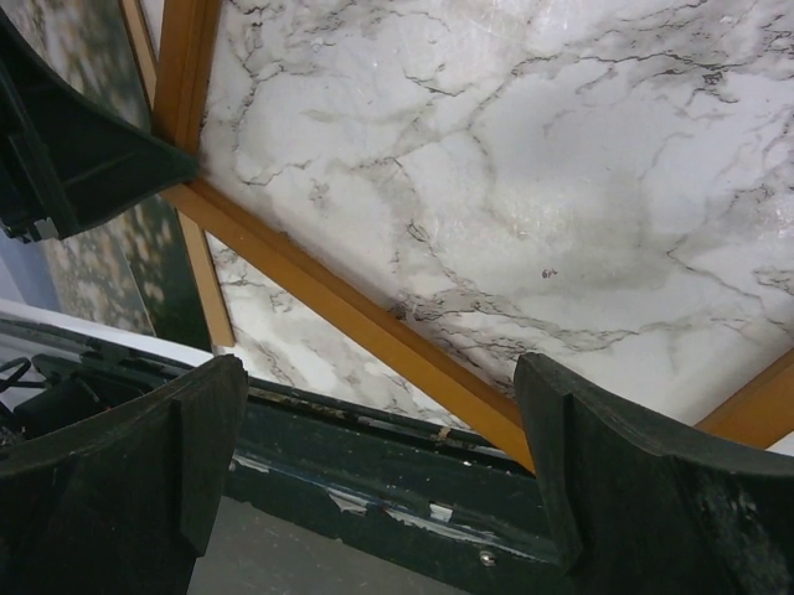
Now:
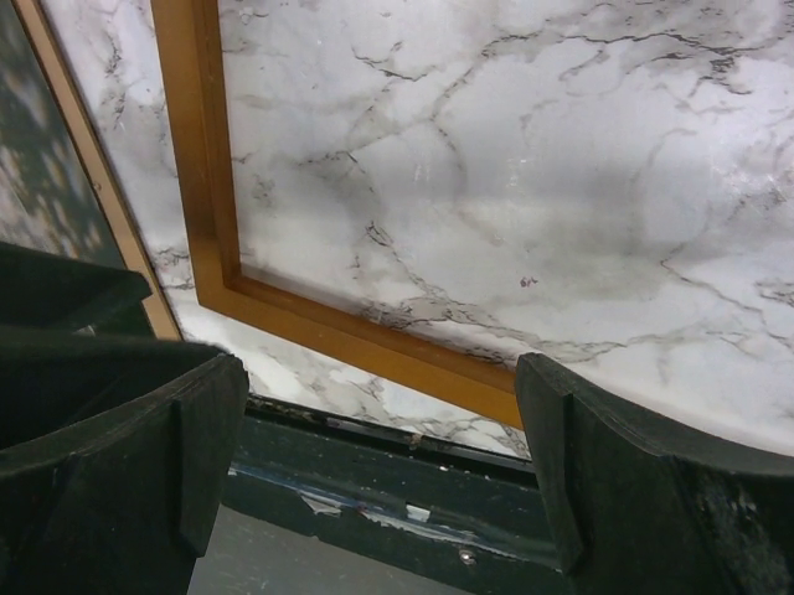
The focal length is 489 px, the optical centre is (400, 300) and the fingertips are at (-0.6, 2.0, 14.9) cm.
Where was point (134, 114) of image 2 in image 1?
[214, 128]
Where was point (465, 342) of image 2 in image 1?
[491, 332]
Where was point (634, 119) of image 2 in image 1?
[640, 125]
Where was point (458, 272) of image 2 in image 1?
[486, 265]
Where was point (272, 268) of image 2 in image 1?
[322, 262]
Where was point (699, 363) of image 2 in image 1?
[705, 350]
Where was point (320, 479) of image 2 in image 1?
[348, 477]
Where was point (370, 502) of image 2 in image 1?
[395, 501]
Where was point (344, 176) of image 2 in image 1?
[390, 179]
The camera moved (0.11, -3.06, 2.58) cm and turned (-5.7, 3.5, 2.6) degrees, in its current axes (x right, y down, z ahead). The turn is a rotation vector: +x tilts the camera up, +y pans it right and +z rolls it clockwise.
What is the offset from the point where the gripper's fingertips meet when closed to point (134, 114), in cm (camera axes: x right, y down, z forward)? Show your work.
In image 1: (214, 128)
Lens distortion: small
Without the rotation = (214, 128) rotated by (5.7, -3.5, -2.6) degrees = (161, 76)
Parallax in y = 76 - 114 = -38 px
Pixels from centre = 76 - 300 = -224 px
Depth = (focal length · move down - pixels from centre · move ahead) / parallax = (489 · (-3.06) - (-224) · 2.58) / (-38) = (-1496.34 - (-577.92)) / (-38) = -918.42 / (-38) = 24.2 cm
Right of the camera ≈ -13.3 cm
Down from the camera ≈ -9.4 cm
Offset = (right, down, depth) - fingertips = (-13.3, -9.4, 24.2) - (-0.6, 2.0, 14.9) = (-12.7, -11.4, 9.3) cm
Is that point where the fingertips would close? no
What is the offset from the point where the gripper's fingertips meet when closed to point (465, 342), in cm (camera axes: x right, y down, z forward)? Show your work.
In image 1: (491, 332)
Lens distortion: small
Without the rotation = (491, 332) rotated by (5.7, -3.5, -2.6) degrees = (461, 280)
Parallax in y = 280 - 342 = -62 px
Pixels from centre = 280 - 300 = -20 px
Depth = (focal length · move down - pixels from centre · move ahead) / parallax = (489 · (-3.06) - (-20) · 2.58) / (-62) = (-1496.34 - (-51.6)) / (-62) = -1444.74 / (-62) = 23.3 cm
Right of the camera = (x - centre x) · depth / focal length = (465 - 400) · 23.3 / 489 = 3.1 cm
Down from the camera = (y - centre y) · depth / focal length = (342 - 300) · 23.3 / 489 = 2.0 cm
Offset = (right, down, depth) - fingertips = (3.1, 2.0, 23.3) - (-0.6, 2.0, 14.9) = (3.7, 0.0, 8.4) cm
Is that point where the fingertips would close? no
